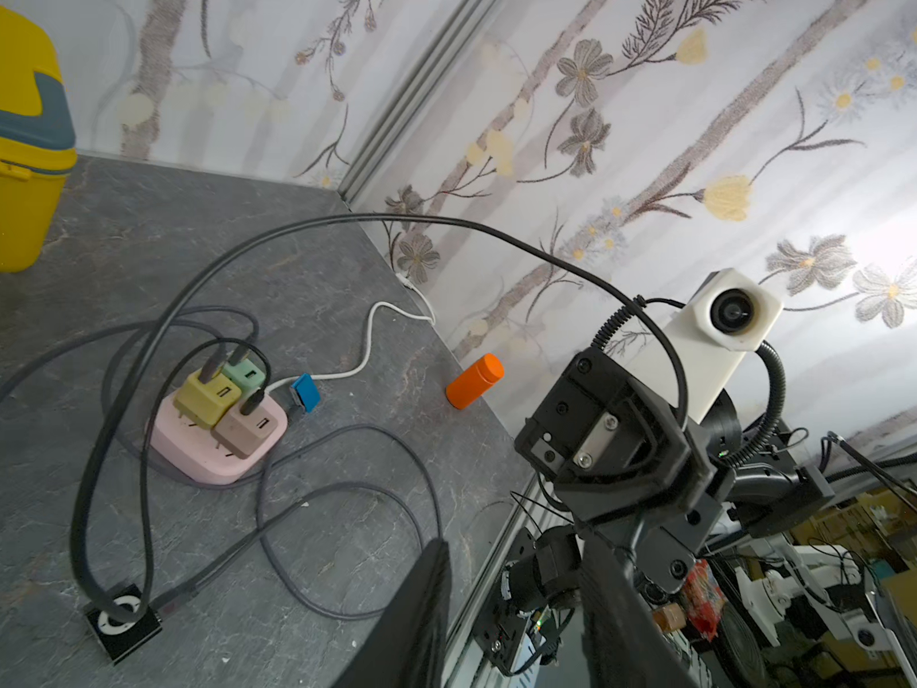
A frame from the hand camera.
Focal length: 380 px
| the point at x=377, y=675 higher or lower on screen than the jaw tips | Lower. |
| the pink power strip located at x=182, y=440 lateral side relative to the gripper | Left. |
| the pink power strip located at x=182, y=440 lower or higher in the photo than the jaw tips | Higher. |
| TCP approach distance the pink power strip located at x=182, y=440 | 8.5in. |
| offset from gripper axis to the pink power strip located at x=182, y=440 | Left 12.0in; down 5.9in. |
